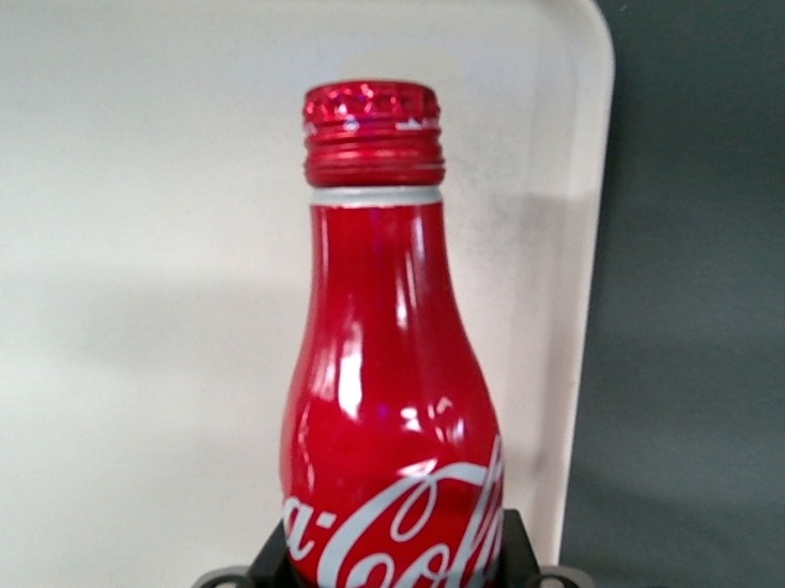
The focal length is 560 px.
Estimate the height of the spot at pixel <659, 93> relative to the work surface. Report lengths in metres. About 0.000 meters.
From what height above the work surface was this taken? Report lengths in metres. About 0.212 meters.
